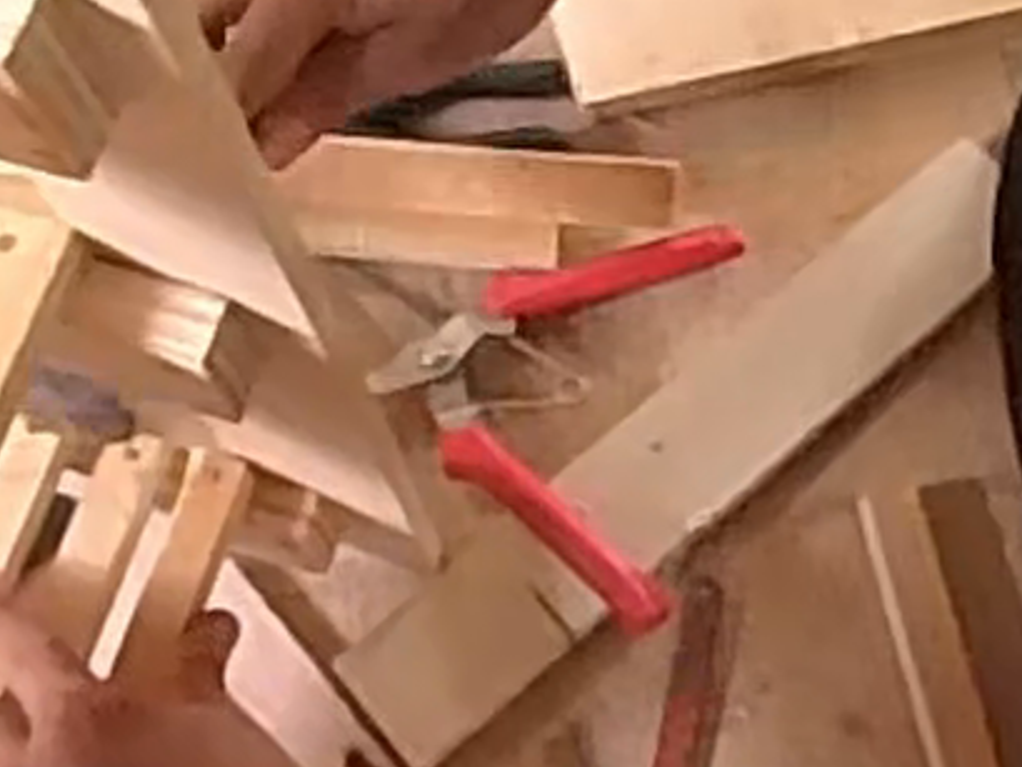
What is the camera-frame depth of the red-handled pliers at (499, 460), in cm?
69.2
